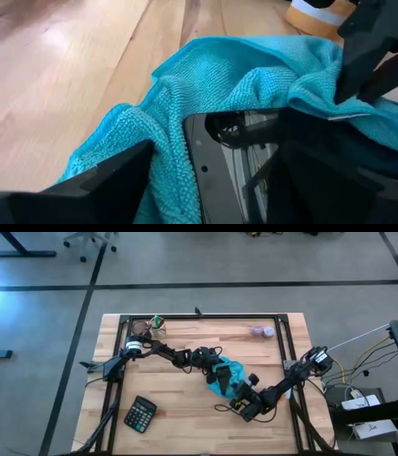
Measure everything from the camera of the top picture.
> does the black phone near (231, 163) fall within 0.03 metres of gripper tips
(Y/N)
Y
